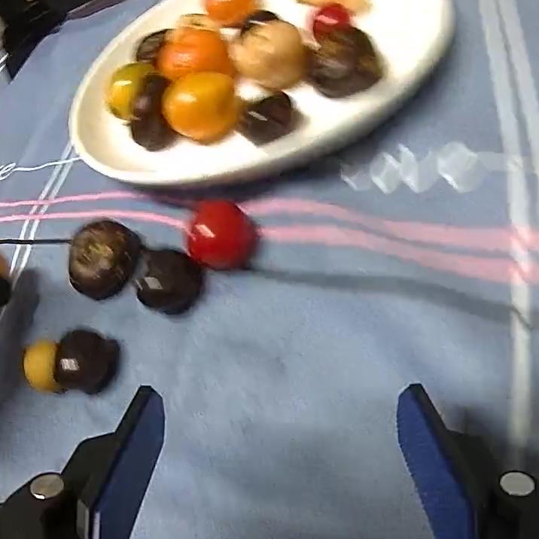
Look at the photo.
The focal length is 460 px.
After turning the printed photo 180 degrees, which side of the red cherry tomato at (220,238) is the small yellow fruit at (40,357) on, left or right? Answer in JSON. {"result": "right"}
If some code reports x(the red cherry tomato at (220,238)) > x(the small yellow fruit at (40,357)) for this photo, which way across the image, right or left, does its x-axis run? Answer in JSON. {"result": "right"}
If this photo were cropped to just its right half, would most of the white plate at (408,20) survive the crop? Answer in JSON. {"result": "yes"}
